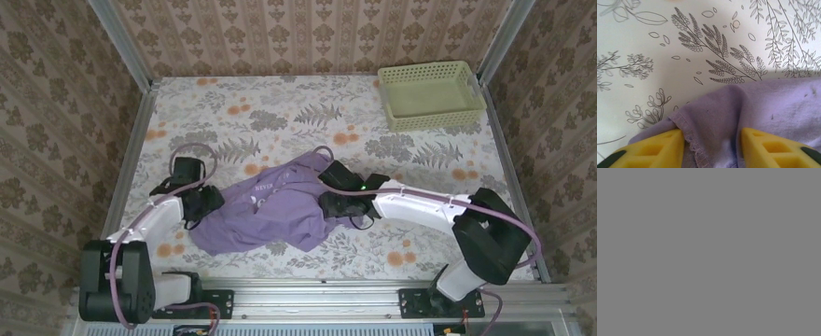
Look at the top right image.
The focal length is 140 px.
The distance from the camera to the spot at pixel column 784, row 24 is 11.6cm.
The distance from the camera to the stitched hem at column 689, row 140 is 8.6cm.
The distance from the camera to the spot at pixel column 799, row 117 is 11.2cm.
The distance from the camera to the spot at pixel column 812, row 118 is 11.6cm.
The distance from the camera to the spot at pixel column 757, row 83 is 10.9cm.
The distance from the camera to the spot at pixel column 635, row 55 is 9.5cm.
